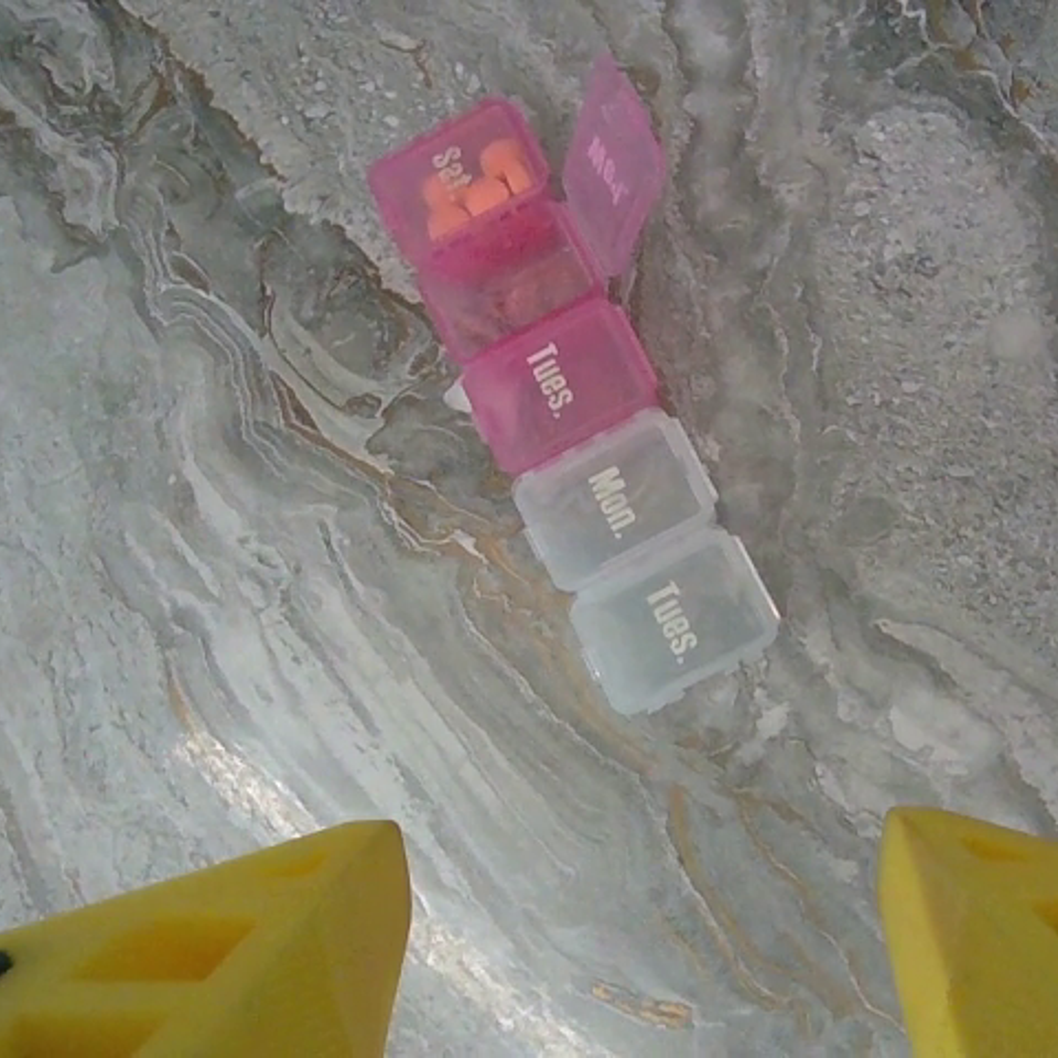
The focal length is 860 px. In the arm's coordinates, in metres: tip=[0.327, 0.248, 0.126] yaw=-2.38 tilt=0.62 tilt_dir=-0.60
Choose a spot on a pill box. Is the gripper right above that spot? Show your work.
Pill box: pixel (662, 627)
Spot straight below the gripper: (709, 757)
Error right in the image ≈ -0.007 m
Error up in the image ≈ 0.029 m
Image right, in the arm's axes = (cos(yaw), sin(yaw)) = (cos(-2.38), sin(-2.38)) = (-0.724, -0.690)
Image up, in the arm's axes = (-sin(yaw), cos(yaw)) = (0.690, -0.724)
Move = error right · image right + error up · image up = -0.007 · (-0.724, -0.690) + 0.029 · (0.690, -0.724) = (0.025, -0.016) m
Goal = tip + move = (0.327, 0.248) + (0.025, -0.016) = (0.352, 0.232) m
Length of the move = √(0.025² + (-0.016)²) = 0.030 m
Lined up (within 0.02 m)? 0.030 ≥ 0.02, so no
